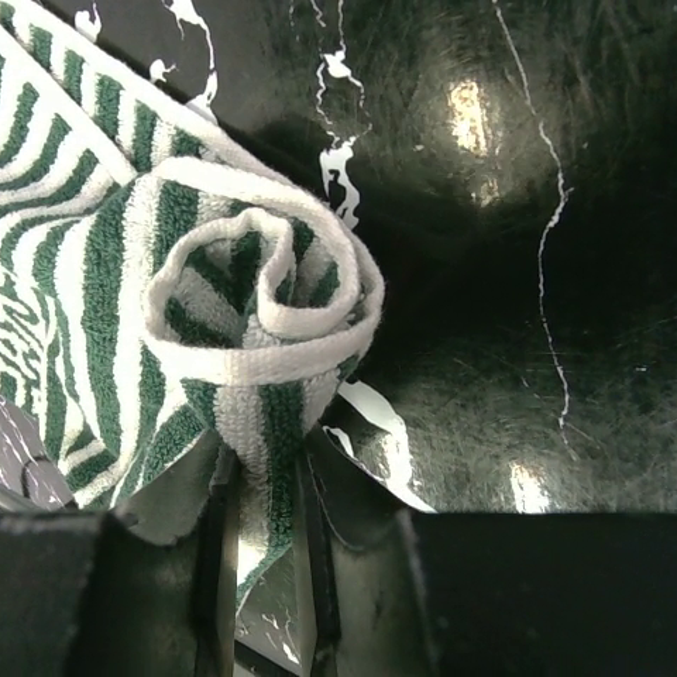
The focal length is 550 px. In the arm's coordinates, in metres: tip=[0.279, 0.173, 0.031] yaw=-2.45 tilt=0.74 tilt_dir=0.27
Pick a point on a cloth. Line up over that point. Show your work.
Cloth: at (114, 267)
Where the gripper would land: (315, 376)
Offset right in the picture ≈ -0.041 m
Offset up in the picture ≈ 0.037 m
Picture right, in the arm's axes = (cos(yaw), sin(yaw)) = (cos(-2.45), sin(-2.45)) = (-0.770, -0.638)
Picture up, in the arm's axes = (-sin(yaw), cos(yaw)) = (0.638, -0.770)
Move = offset right · picture right + offset up · picture up = -0.041 · (-0.770, -0.638) + 0.037 · (0.638, -0.770) = (0.055, -0.002) m
Target = tip + move = (0.279, 0.173) + (0.055, -0.002) = (0.334, 0.171) m
Length of the move = √(0.055² + (-0.002)²) = 0.055 m
Lined up before moving (within 0.02 m)? 0.055 ≥ 0.02, so no
